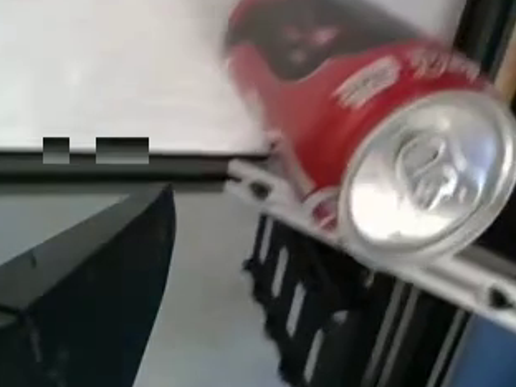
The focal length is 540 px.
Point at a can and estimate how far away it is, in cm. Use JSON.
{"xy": [394, 133], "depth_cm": 13.1}
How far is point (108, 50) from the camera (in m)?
0.22
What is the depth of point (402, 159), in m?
0.14
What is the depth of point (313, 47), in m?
0.16
